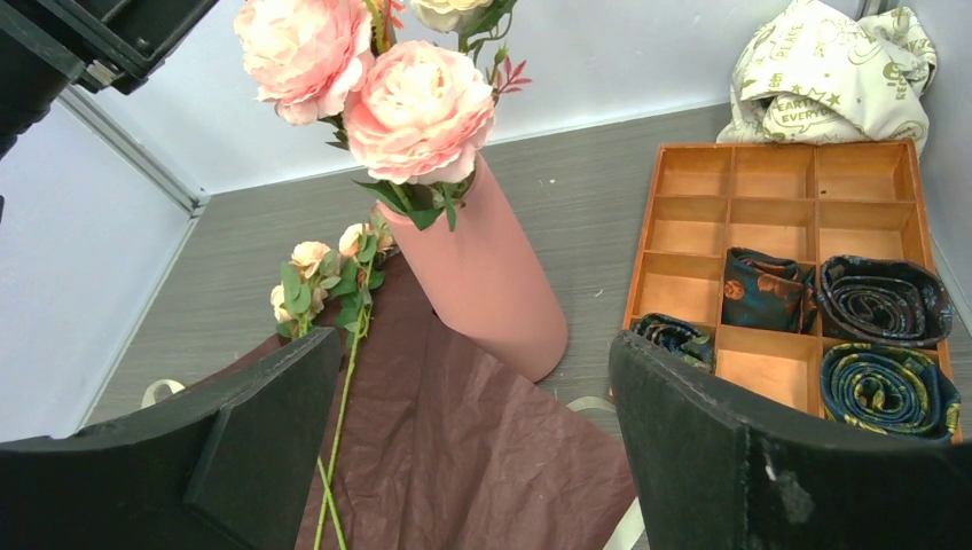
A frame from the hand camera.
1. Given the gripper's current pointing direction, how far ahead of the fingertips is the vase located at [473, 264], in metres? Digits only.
0.180
